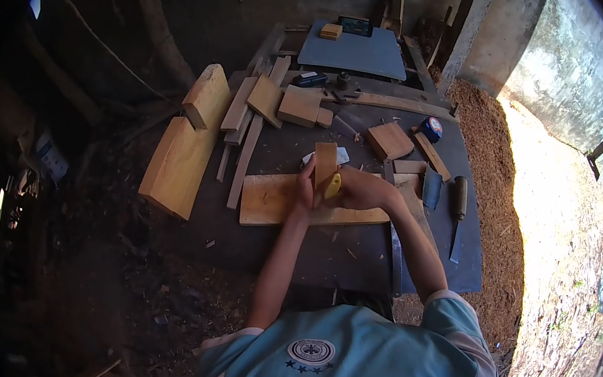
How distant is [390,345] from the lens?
0.639ft

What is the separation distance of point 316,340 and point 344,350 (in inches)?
1.58

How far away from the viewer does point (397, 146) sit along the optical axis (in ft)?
1.665

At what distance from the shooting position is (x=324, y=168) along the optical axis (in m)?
0.424

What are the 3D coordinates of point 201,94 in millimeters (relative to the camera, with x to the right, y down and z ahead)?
(-232, -218, 447)

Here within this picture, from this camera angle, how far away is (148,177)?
13.67 inches

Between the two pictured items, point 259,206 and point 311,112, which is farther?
point 311,112

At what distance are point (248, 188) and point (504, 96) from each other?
2.281 m

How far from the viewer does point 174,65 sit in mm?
1046

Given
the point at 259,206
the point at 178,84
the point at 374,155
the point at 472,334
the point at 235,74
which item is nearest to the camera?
the point at 472,334

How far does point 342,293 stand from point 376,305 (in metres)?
0.083

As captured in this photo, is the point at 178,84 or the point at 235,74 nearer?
the point at 235,74

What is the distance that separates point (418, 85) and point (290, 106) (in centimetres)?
53.9

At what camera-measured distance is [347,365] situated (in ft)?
0.568

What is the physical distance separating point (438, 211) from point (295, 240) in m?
0.352

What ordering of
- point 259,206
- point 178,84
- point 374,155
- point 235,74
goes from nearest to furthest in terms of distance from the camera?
point 259,206, point 374,155, point 235,74, point 178,84

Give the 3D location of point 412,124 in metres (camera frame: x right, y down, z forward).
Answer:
(0.323, -0.191, 0.575)

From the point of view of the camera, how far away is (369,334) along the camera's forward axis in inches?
9.13

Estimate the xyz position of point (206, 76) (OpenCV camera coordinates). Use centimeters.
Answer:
(-23.6, -27.9, 46.7)

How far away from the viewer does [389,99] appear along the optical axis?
614 mm

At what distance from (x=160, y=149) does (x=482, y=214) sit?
1.634 metres

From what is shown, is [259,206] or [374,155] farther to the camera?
[374,155]

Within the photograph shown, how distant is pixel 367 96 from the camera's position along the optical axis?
24.17 inches
